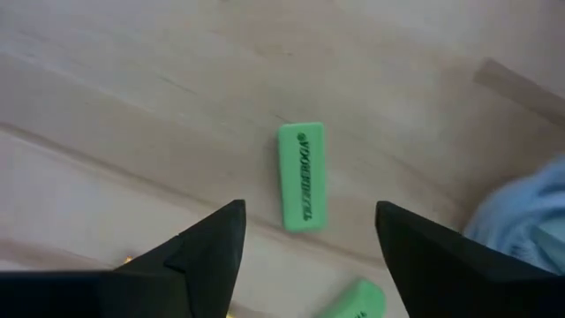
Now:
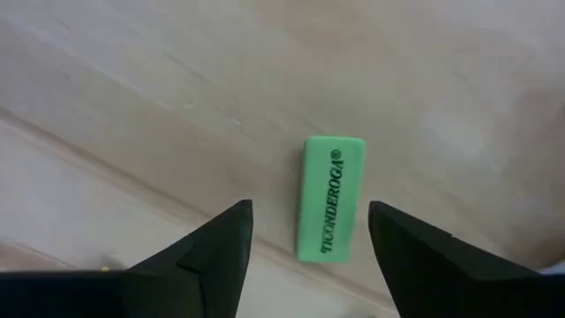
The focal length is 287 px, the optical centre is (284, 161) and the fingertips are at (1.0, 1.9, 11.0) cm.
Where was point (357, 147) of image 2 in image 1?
[318, 130]
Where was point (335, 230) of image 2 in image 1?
[311, 200]
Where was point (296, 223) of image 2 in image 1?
[280, 199]
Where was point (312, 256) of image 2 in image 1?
[297, 225]
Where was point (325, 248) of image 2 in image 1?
[306, 216]
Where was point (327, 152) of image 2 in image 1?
[294, 136]
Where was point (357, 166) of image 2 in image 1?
[320, 144]
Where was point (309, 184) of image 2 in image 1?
[285, 165]
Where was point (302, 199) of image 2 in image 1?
[281, 176]
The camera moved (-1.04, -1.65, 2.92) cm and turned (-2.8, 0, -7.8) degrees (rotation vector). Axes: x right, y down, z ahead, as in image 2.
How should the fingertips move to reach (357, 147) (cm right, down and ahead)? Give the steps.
Match in image 1: (318, 130)
Lens distortion: small
With the camera's turn undone = (318, 130) rotated by (2.8, 0, 7.8) degrees = (323, 121)
Parallax in x = 323 - 357 = -34 px
Pixels from centre = 323 - 284 = 39 px
Depth = (focal length * move right - pixels from centre * move ahead) / parallax = (287 * (-1.04) - 39 * 2.92) / (-34) = (-298.48 - 113.88) / (-34) = -412.36 / (-34) = 12.1 cm
Right of the camera = (x - centre x) * depth / focal length = (357 - 284) * 12.1 / 287 = 3.1 cm
Down from the camera = (y - centre y) * depth / focal length = (147 - 161) * 12.1 / 287 = -0.6 cm
Offset = (right, down, depth) - fingertips = (3.1, -0.6, 12.1) - (1.0, 1.9, 11.0) = (2.1, -2.5, 1.1) cm
Between the fingers? no
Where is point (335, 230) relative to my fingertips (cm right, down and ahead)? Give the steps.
Match in image 1: (311, 200)
Lens distortion: small
With the camera's turn undone = (311, 200) rotated by (2.8, 0, 7.8) degrees = (306, 189)
Parallax in y = 189 - 230 = -41 px
Pixels from centre = 189 - 161 = 28 px
Depth = (focal length * move down - pixels from centre * move ahead) / parallax = (287 * (-1.65) - 28 * 2.92) / (-41) = (-473.55 - 81.76) / (-41) = -555.31 / (-41) = 13.5 cm
Right of the camera = (x - centre x) * depth / focal length = (335 - 284) * 13.5 / 287 = 2.4 cm
Down from the camera = (y - centre y) * depth / focal length = (230 - 161) * 13.5 / 287 = 3.2 cm
Offset = (right, down, depth) - fingertips = (2.4, 3.2, 13.5) - (1.0, 1.9, 11.0) = (1.4, 1.3, 2.5) cm
Between the fingers? no
